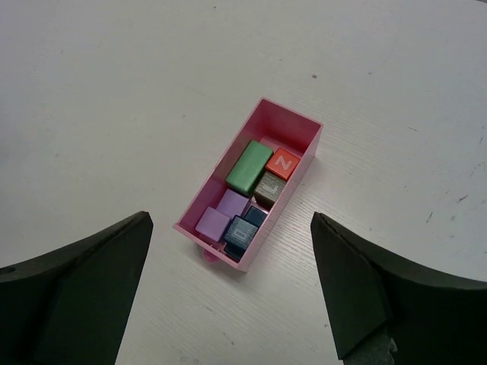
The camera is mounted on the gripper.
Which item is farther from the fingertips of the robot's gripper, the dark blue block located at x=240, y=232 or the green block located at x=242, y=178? green block
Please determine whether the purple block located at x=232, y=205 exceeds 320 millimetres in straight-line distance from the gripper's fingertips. no
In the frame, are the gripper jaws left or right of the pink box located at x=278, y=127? left
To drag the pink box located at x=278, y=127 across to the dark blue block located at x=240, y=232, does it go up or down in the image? down
